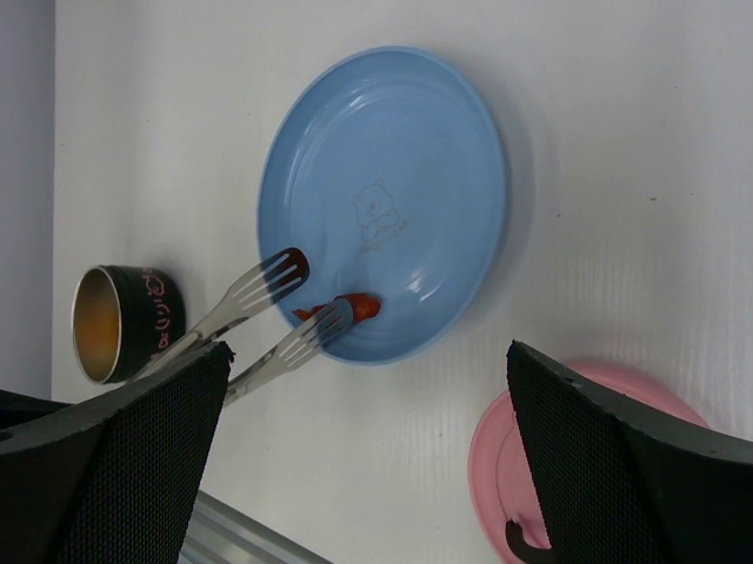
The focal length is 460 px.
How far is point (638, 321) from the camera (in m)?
0.219
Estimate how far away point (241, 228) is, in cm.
41.2
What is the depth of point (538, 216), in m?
0.248
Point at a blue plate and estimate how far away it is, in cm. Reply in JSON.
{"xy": [390, 176], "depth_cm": 30.4}
